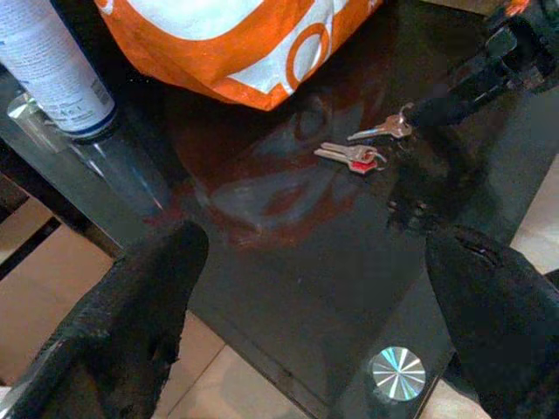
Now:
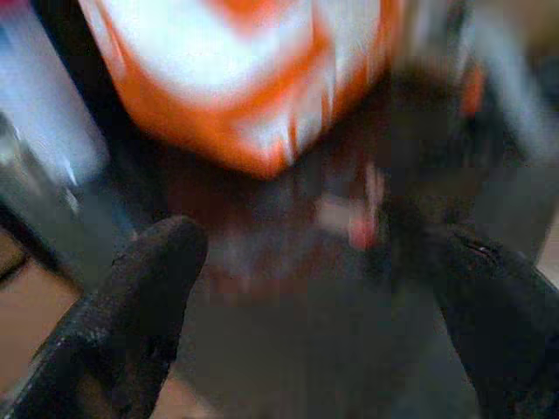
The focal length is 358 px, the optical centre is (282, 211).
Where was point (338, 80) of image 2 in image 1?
[335, 13]
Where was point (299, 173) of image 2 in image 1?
[300, 114]
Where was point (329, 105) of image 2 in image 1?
[328, 41]
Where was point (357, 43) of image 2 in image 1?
out of view
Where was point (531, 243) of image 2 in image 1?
[536, 169]
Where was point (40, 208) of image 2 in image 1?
[56, 164]
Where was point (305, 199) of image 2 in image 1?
[306, 139]
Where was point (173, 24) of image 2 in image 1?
out of view
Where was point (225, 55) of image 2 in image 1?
out of view
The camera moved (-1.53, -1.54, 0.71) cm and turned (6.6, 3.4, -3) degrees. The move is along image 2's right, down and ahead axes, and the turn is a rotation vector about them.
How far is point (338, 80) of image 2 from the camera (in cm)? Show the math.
In image 1: (335, 13)
Lens distortion: small
With the camera's turn undone = (335, 13) rotated by (-6.6, -3.4, 3) degrees = (320, 67)
Shift in x = 320 − 338 = -18 px
Pixels from centre = 320 − 282 = 38 px
Depth = (focal length × move right − pixels from centre × move ahead) / shift = (358 × (-1.53) − 38 × 0.71) / (-18) = (-547.74 − 26.98) / (-18) = -574.72 / (-18) = 31.9 cm
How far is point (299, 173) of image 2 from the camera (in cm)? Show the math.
In image 1: (300, 114)
Lens distortion: small
With the camera's turn undone = (300, 114) rotated by (-6.6, -3.4, 3) degrees = (282, 158)
Shift in x = 282 − 299 = -17 px
Pixels from centre = 282 − 282 = 0 px
Depth = (focal length × move right − pixels from centre × move ahead) / shift = (358 × (-1.53) − 0 × 0.71) / (-17) = (-547.74 − 0) / (-17) = -547.74 / (-17) = 32.2 cm
